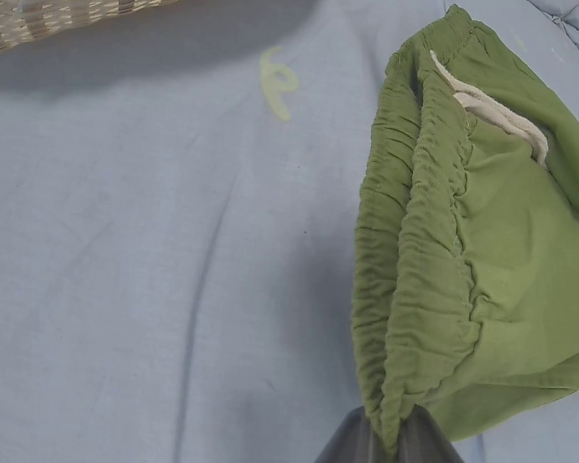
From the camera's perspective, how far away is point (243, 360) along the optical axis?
10.4cm

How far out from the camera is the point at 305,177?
13.8 centimetres

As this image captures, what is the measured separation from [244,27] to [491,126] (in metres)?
0.161

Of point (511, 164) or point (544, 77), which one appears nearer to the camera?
point (511, 164)

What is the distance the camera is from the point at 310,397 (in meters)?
0.103

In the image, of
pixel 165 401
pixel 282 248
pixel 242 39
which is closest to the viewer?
pixel 165 401

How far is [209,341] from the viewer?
0.105 m

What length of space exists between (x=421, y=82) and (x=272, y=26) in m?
0.100

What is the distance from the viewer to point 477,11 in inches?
10.95

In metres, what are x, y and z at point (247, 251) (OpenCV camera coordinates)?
(-0.017, 0.008, 0.120)

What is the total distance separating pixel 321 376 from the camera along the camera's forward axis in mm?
107

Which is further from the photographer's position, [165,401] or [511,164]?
[511,164]

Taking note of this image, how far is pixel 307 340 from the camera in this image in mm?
112

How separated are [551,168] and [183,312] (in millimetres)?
260

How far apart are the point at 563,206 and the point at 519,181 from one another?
0.067m

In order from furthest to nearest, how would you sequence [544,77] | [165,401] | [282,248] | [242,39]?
[544,77], [242,39], [282,248], [165,401]

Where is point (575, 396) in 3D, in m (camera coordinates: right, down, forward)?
(0.208, 0.127, 0.121)

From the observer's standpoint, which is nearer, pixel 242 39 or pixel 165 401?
pixel 165 401

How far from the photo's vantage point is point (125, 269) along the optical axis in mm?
109

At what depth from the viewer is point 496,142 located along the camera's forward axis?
13.7 centimetres

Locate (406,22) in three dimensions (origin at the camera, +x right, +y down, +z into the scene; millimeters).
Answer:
(86, -186, 208)

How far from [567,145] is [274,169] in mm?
215

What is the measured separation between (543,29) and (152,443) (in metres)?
0.846
